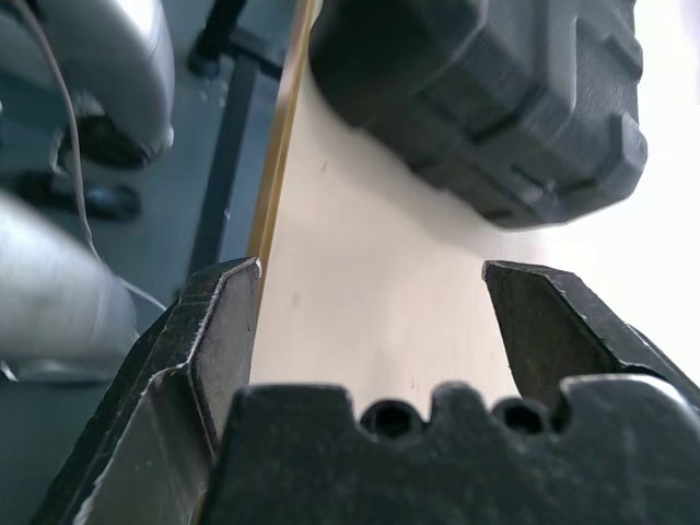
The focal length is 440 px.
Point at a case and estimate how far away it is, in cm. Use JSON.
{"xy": [492, 98], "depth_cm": 14.1}
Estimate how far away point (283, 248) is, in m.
0.145
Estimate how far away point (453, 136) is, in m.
0.159
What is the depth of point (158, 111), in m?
0.427
